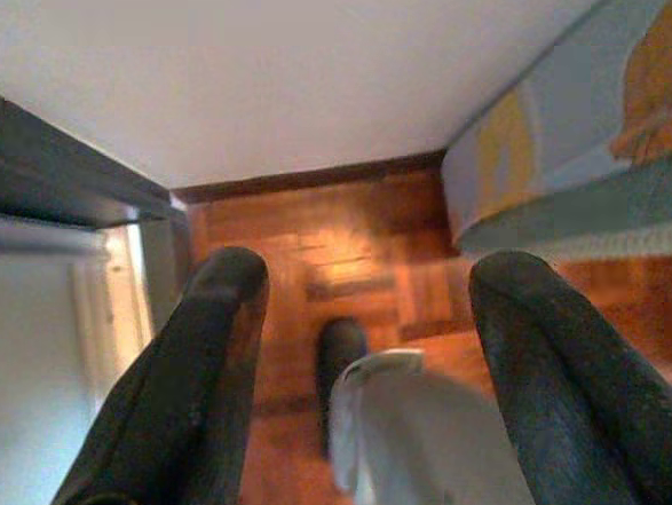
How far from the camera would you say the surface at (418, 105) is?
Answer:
That's 41.0 cm.
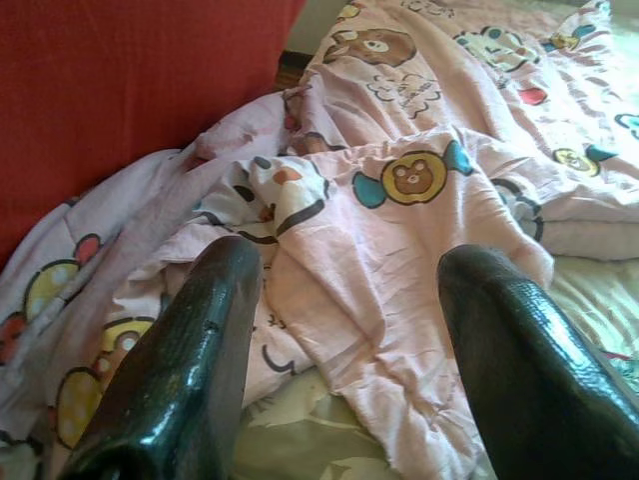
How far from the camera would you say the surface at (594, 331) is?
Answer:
That's 44.2 cm.
